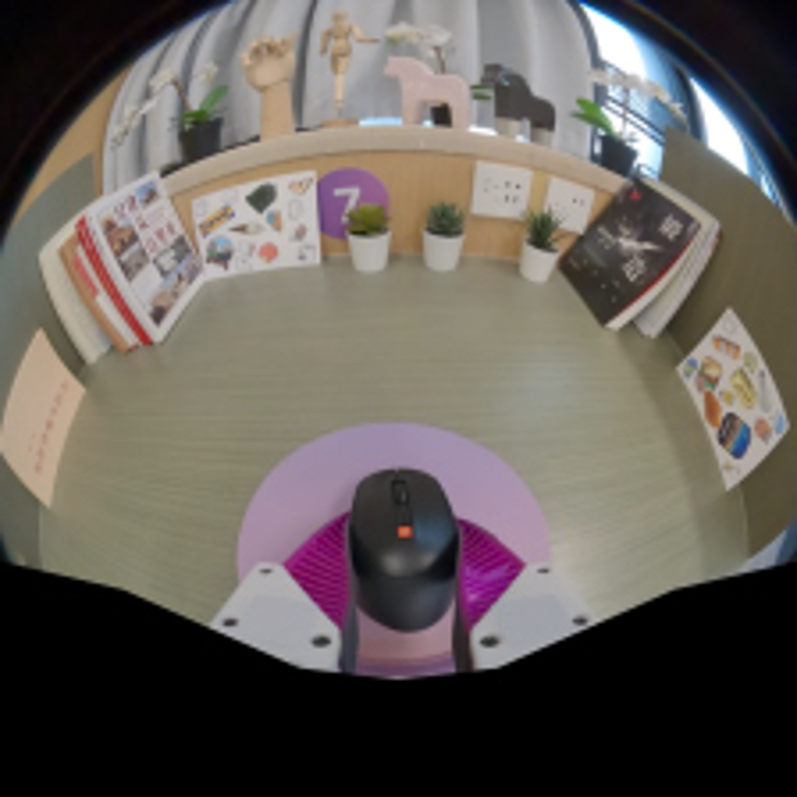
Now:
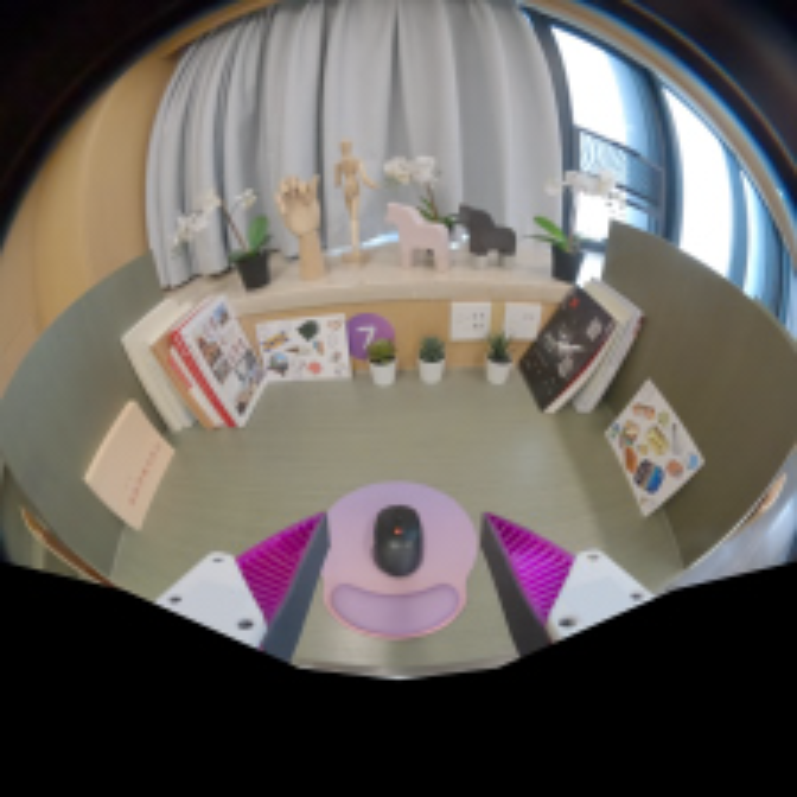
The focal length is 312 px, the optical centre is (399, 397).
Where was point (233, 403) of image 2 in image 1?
[146, 309]
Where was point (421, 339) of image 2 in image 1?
[429, 208]
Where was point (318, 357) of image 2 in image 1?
[274, 236]
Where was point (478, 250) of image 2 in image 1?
[508, 116]
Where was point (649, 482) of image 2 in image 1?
[734, 442]
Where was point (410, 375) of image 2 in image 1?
[410, 260]
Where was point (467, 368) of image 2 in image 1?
[492, 259]
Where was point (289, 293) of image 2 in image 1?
[240, 152]
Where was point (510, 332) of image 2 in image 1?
[555, 215]
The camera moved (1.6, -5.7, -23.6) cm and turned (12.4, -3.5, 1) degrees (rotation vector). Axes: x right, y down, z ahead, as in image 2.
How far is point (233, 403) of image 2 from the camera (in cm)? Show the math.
In image 1: (146, 309)
Lens distortion: too large to triangulate
Depth by eye ≈ 57.7 cm
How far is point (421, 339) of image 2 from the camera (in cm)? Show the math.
In image 1: (429, 208)
Lens distortion: too large to triangulate
Depth by eye ≈ 68.1 cm
